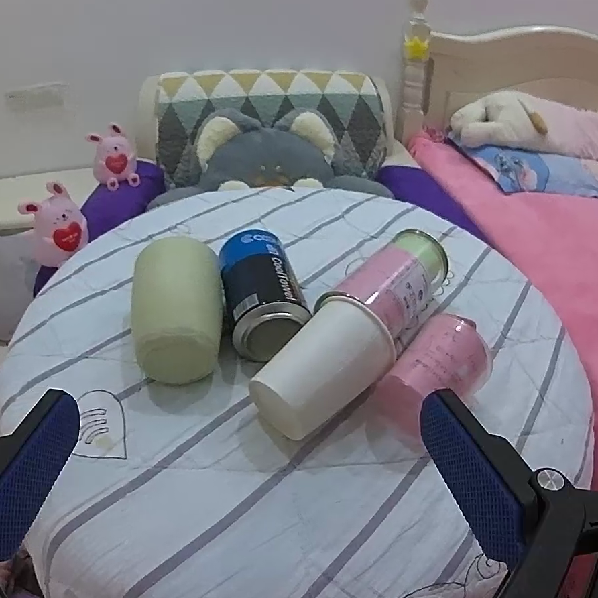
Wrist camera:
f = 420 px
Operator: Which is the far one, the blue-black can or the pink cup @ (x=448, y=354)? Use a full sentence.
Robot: Between the pink cup @ (x=448, y=354) and the blue-black can, the one that lies farther from the camera is the blue-black can.
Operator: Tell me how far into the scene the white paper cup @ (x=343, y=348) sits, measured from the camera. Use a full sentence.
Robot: The photo places the white paper cup @ (x=343, y=348) at a depth of 10.4 inches.
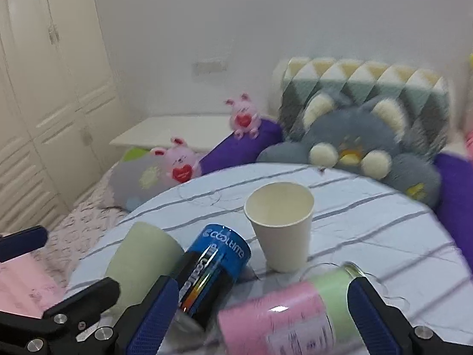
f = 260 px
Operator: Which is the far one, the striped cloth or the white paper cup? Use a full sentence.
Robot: Between the white paper cup and the striped cloth, the one that lies farther from the camera is the striped cloth.
